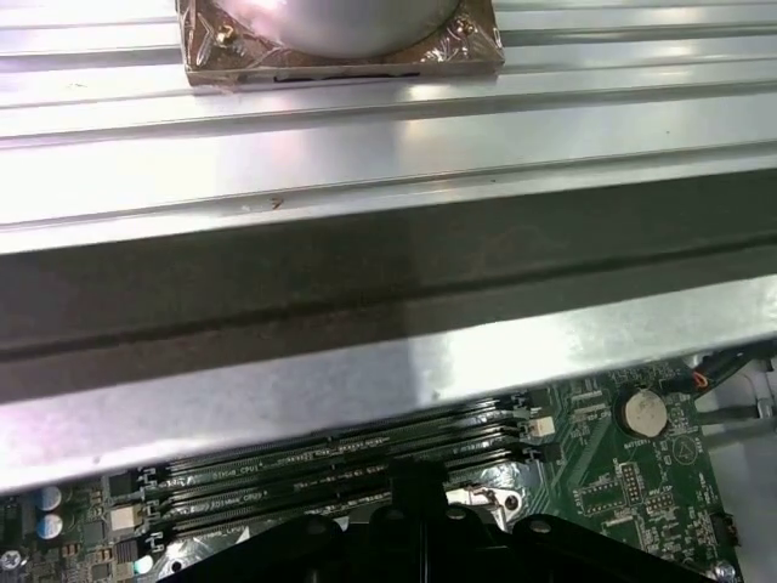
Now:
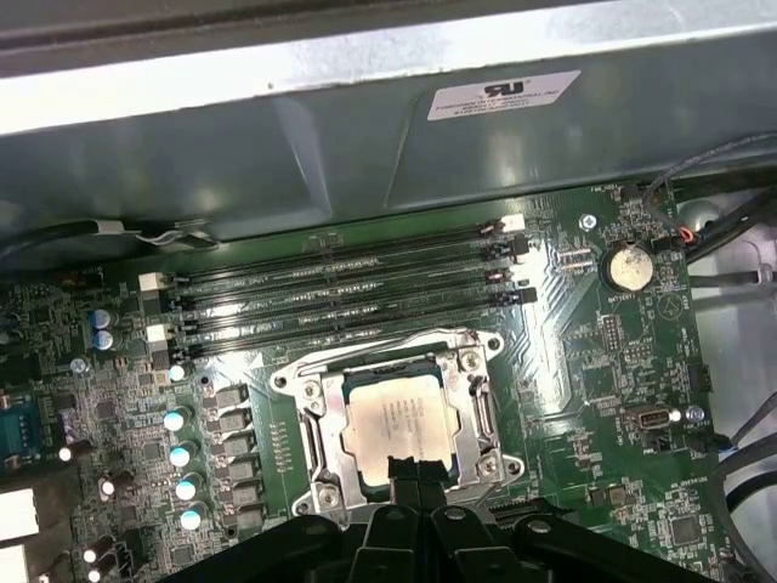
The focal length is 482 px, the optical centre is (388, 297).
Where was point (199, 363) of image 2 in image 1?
[173, 549]
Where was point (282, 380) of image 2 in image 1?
hidden
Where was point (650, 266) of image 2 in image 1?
[663, 410]
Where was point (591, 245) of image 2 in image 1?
[603, 388]
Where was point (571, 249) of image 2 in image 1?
[583, 392]
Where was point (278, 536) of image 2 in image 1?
on the gripper
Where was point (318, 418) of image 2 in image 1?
out of view
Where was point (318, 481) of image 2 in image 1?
out of view
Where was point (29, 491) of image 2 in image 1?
out of view
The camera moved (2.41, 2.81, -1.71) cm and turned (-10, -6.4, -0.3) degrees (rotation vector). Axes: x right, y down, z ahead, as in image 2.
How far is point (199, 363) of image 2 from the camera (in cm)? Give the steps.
In image 1: (173, 549)
Lens distortion: small
Corrected for the turn = (173, 549) rotated by (10, 6.4, 0.3) degrees = (246, 441)
Parallax in y = 441 - 363 = 78 px
Pixels from centre = 441 - 297 = 144 px
Depth = (focal length * move down - pixels from centre * move ahead) / parallax = (482 * 2.81 - 144 * (-1.71)) / 78 = (1354.42 - (-246.24)) / 78 = 1600.66 / 78 = 20.5 cm
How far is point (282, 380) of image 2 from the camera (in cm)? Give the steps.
In image 1: hidden, so can't triangulate
Estimated depth ~ 21.1 cm
